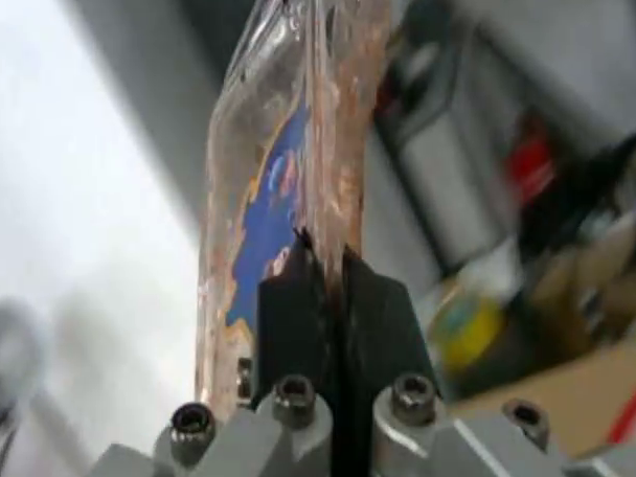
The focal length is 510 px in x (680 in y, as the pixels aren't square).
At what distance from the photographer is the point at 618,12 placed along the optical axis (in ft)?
9.184

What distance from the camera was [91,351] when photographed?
951 millimetres

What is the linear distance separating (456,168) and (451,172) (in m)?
0.020

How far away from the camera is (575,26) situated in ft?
9.465

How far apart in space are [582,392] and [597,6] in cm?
271.3

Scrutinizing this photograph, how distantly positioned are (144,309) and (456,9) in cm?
186.2

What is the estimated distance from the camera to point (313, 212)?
140mm

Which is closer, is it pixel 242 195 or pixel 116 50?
pixel 242 195

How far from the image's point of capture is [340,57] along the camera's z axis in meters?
0.150

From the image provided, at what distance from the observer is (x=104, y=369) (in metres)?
0.956

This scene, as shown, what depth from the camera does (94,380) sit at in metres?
0.977

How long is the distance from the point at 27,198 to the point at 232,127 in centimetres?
81.8

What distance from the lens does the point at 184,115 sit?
0.812m

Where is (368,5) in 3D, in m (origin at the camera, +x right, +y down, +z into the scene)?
(0.014, -0.051, 0.154)

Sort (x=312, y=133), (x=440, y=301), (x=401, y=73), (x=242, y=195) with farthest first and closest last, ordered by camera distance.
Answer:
1. (x=401, y=73)
2. (x=440, y=301)
3. (x=242, y=195)
4. (x=312, y=133)

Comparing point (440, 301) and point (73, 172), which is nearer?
point (73, 172)

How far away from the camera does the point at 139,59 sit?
76.3cm

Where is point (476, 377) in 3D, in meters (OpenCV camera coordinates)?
(0.281, 0.187, 0.929)

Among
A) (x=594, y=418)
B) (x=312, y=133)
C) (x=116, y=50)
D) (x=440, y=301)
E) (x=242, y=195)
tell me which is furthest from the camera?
(x=440, y=301)

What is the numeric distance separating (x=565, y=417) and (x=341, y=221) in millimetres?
556

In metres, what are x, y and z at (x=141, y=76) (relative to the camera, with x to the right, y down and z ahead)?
(-0.267, -0.183, 0.756)

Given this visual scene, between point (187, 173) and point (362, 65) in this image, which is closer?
point (362, 65)

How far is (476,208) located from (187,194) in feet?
4.058
